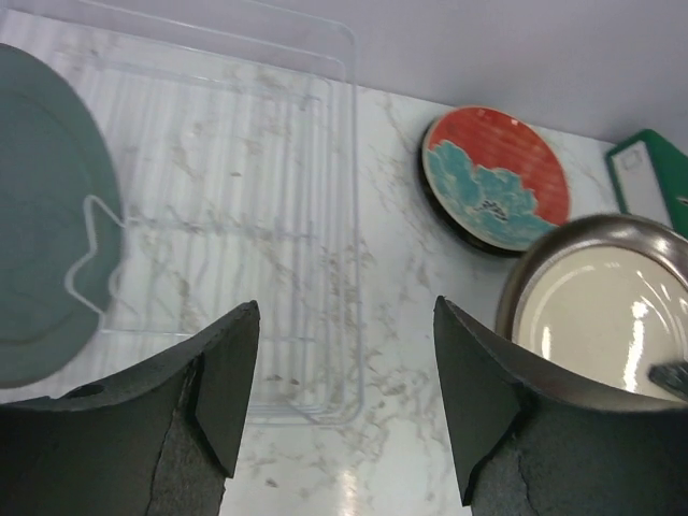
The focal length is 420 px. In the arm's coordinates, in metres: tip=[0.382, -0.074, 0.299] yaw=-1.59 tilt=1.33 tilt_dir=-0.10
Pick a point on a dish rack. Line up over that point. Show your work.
Dish rack: at (223, 110)
Going straight down, the gripper lands at: (261, 401)
Gap right in the picture ≈ -0.075 m
Gap up in the picture ≈ 0.329 m
Picture right, in the arm's axes = (cos(yaw), sin(yaw)) = (cos(-1.59), sin(-1.59)) = (-0.019, -1.000)
Picture up, in the arm's axes = (-sin(yaw), cos(yaw)) = (1.000, -0.019)
Move = gap right · picture right + gap up · picture up = -0.075 · (-0.019, -1.000) + 0.329 · (1.000, -0.019) = (0.330, 0.069) m
New position = tip + move = (0.382, -0.074) + (0.330, 0.069) = (0.712, -0.005) m
Length of the move = √(0.330² + 0.069²) = 0.337 m
Lined up already (within 0.02 m)? 0.337 ≥ 0.02, so no
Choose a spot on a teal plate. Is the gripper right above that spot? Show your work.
Teal plate: at (56, 161)
Going straight down, the gripper lands at: (261, 401)
Gap right in the picture ≈ -0.178 m
Gap up in the picture ≈ 0.154 m
Picture right, in the arm's axes = (cos(yaw), sin(yaw)) = (cos(-1.59), sin(-1.59)) = (-0.019, -1.000)
Picture up, in the arm's axes = (-sin(yaw), cos(yaw)) = (1.000, -0.019)
Move = gap right · picture right + gap up · picture up = -0.178 · (-0.019, -1.000) + 0.154 · (1.000, -0.019) = (0.157, 0.175) m
New position = tip + move = (0.382, -0.074) + (0.157, 0.175) = (0.539, 0.101) m
Length of the move = √(0.157² + 0.175²) = 0.235 m
Lined up (within 0.02 m)? 0.235 ≥ 0.02, so no
